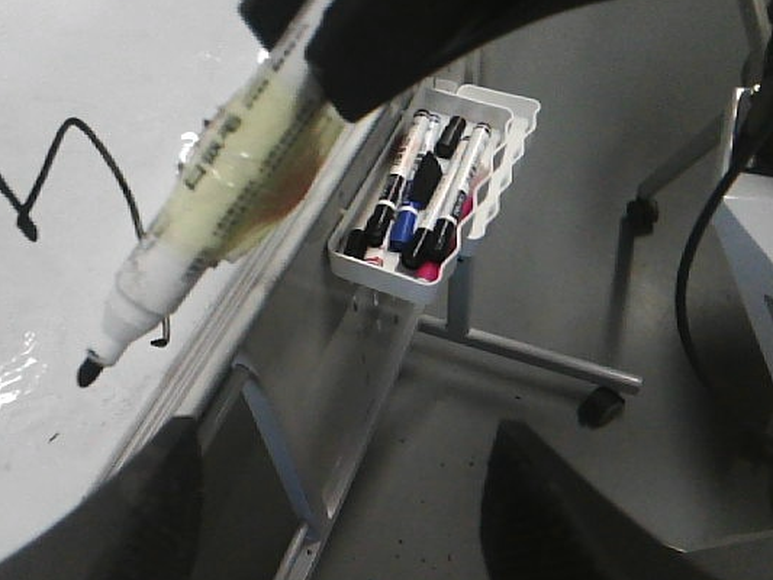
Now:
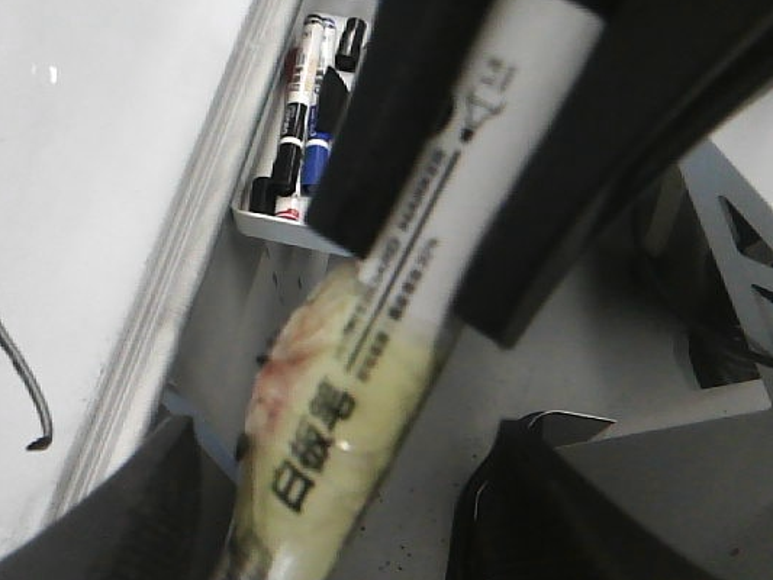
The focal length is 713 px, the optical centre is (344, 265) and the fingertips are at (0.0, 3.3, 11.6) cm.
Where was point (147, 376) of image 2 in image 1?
[239, 318]
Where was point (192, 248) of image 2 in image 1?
[287, 239]
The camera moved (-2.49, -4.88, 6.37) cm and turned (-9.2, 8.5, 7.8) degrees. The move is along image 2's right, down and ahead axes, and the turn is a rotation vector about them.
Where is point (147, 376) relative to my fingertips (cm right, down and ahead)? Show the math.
Same point in image 1: (239, 318)
Lens distortion: small
With the camera's turn undone = (239, 318) rotated by (9.2, -8.5, -7.8) degrees = (129, 225)
Shift in y = 225 - 376 = -151 px
Pixels from centre = 225 - 265 = -40 px
Depth = (focal length * move down - pixels from centre * move ahead) / shift = (713 * (-4.88) - (-40) * 6.37) / (-151) = (-3479.44 - (-254.8)) / (-151) = -3224.64 / (-151) = 21.4 cm
Right of the camera = (x - centre x) * depth / focal length = (147 - 344) * 21.4 / 713 = -5.9 cm
Down from the camera = (y - centre y) * depth / focal length = (376 - 265) * 21.4 / 713 = 3.3 cm
Offset = (right, down, depth) - fingertips = (-5.9, 3.3, 21.4) - (0.0, 3.3, 11.6) = (-5.9, 0.0, 9.8) cm
Between the fingers? no
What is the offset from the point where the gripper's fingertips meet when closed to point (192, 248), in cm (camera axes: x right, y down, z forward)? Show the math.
Same point in image 1: (287, 239)
Lens distortion: small
With the camera's turn undone = (287, 239) rotated by (9.2, -8.5, -7.8) degrees = (165, 137)
Shift in y = 137 - 248 = -111 px
Pixels from centre = 137 - 265 = -128 px
Depth = (focal length * move down - pixels from centre * move ahead) / shift = (713 * (-4.88) - (-128) * 6.37) / (-111) = (-3479.44 - (-815.36)) / (-111) = -2664.08 / (-111) = 24.0 cm
Right of the camera = (x - centre x) * depth / focal length = (192 - 344) * 24.0 / 713 = -5.1 cm
Down from the camera = (y - centre y) * depth / focal length = (248 - 265) * 24.0 / 713 = -0.6 cm
Offset = (right, down, depth) - fingertips = (-5.1, -0.6, 24.0) - (0.0, 3.3, 11.6) = (-5.1, -3.9, 12.4) cm
Between the fingers? no
